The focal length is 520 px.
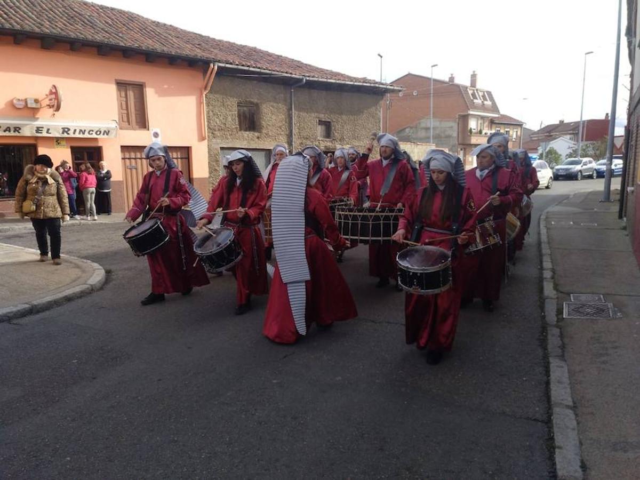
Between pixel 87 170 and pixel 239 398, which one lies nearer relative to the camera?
pixel 239 398

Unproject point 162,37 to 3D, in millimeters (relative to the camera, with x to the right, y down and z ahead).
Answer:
(-6075, -7849, 20031)

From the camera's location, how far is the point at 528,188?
9.06 meters

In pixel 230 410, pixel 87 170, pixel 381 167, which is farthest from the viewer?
pixel 87 170

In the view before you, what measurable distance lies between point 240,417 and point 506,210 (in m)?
3.81

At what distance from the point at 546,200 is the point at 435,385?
1940 cm

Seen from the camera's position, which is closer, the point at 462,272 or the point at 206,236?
the point at 462,272

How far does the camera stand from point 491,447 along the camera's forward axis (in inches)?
126

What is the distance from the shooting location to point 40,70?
624 inches

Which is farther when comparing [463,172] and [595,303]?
[595,303]

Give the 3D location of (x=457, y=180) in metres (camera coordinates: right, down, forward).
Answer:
(1.19, -0.52, 4.49)

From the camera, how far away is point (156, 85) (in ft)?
61.3

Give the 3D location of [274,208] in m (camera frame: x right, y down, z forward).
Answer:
(-0.42, -0.29, 4.79)

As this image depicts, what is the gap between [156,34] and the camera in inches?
788

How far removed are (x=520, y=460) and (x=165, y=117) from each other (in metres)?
18.3

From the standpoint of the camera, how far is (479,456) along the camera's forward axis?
10.2 feet

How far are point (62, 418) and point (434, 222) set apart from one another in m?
3.27

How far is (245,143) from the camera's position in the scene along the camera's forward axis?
2150 centimetres

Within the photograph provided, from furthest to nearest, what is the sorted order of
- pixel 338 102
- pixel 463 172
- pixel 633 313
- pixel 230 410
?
1. pixel 338 102
2. pixel 633 313
3. pixel 463 172
4. pixel 230 410

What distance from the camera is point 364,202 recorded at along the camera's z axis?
8.12 metres

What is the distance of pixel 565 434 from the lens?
332 cm

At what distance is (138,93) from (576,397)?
59.1ft

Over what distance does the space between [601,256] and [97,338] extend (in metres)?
7.87
